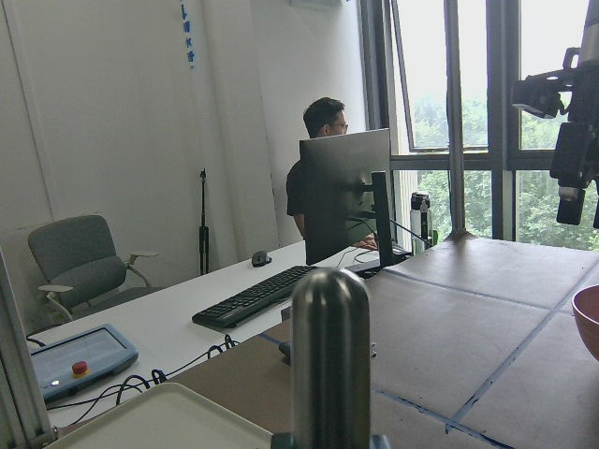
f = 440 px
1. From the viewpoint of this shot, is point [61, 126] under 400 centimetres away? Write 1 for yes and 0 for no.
1
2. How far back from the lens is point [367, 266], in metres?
~1.386 metres
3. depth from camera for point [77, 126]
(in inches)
~92.9 inches
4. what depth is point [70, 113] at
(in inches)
~91.8 inches
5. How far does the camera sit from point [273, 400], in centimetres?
~63.5 centimetres
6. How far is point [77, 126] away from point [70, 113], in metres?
~0.073 metres
